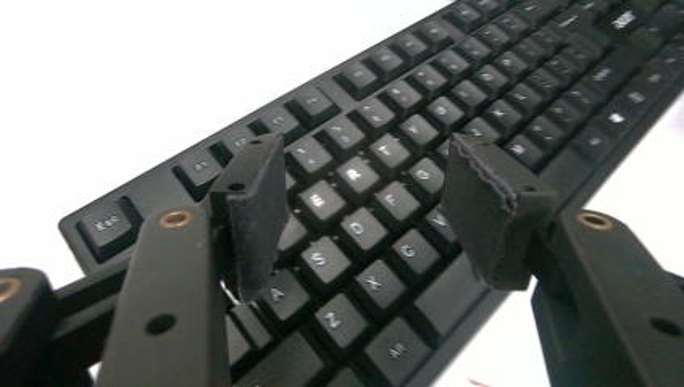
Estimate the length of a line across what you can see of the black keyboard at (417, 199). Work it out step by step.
True span ≈ 13.1 cm
Edges: (342, 64), (485, 320)
Span in the image = √((485 - 342)² + (320 - 64)²) = 293 px
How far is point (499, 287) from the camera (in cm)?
8.7
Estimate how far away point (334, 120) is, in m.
0.157
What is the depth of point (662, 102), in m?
0.193
